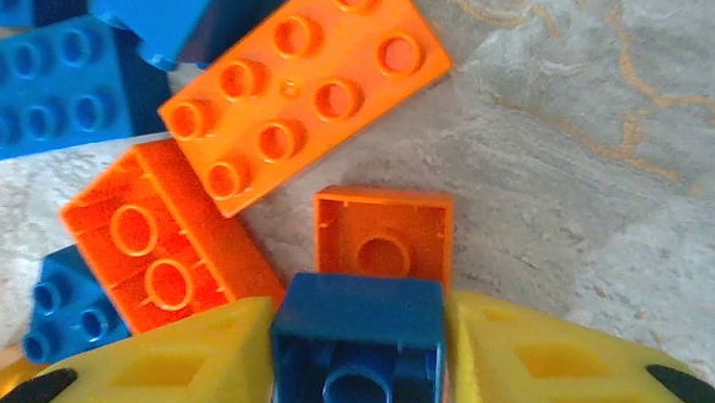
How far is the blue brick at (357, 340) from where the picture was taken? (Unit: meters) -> Approximately 0.086 meters.
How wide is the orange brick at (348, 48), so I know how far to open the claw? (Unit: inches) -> roughly 1.2 inches
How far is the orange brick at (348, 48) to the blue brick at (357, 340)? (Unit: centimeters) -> 5.6 centimeters
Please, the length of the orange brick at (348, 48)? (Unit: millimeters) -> 62 millimeters or so.
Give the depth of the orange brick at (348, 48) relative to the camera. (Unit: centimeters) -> Its depth is about 10.0 centimeters.
